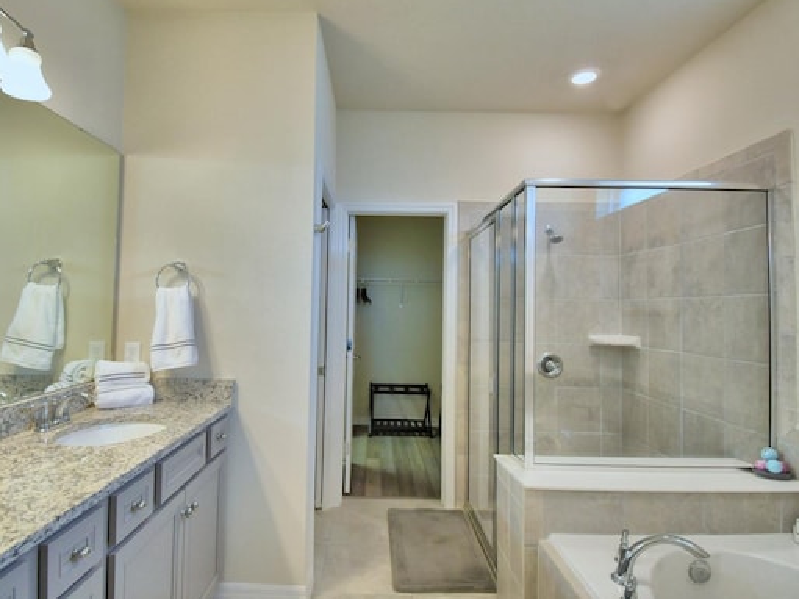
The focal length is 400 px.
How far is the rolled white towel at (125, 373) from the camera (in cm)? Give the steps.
Endpoints: (93, 375), (150, 375)
True size ~ 23.6 cm
Apparent size = 150 - 93 = 57 px
Distance from the camera = focal length * true size / apparent size = 400 * 23.6 / 57 = 165.6 cm
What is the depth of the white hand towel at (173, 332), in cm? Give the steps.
Endpoints: (167, 286), (174, 369)
True size ~ 36.2 cm
Apparent size = sqrt((174 - 167)**2 + (369 - 286)**2) = 83 px
Distance from the camera = focal length * true size / apparent size = 400 * 36.2 / 83 = 174.5 cm
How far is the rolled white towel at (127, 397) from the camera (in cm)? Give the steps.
Endpoints: (93, 401), (154, 392)
True size ~ 25.7 cm
Apparent size = sqrt((154 - 93)**2 + (401 - 392)**2) = 62 px
Distance from the camera = focal length * true size / apparent size = 400 * 25.7 / 62 = 165.8 cm
